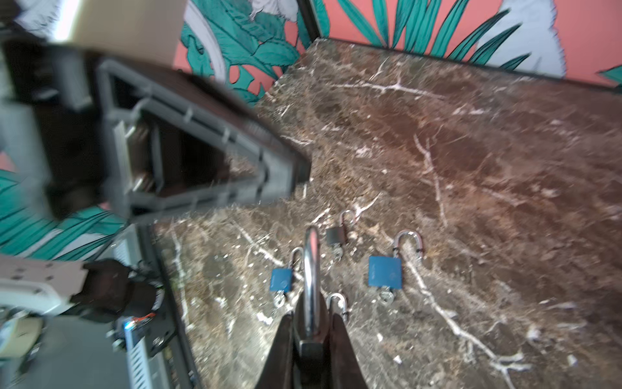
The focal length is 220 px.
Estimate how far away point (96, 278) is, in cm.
35.6
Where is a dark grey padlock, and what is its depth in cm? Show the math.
Position in the image: (335, 232)
Opposite edges: (332, 252), (342, 211)
Size in pixels = sqrt((342 - 332)^2 + (252 - 211)^2) = 42 px
Actual size ≈ 6.9 cm
Distance from the camera = focal length * actual size / size in pixels = 220 * 6.9 / 42 = 36.1 cm
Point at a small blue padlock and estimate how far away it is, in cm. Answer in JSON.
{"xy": [385, 266], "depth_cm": 30.5}
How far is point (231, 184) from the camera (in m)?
0.097
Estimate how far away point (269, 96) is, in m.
0.643
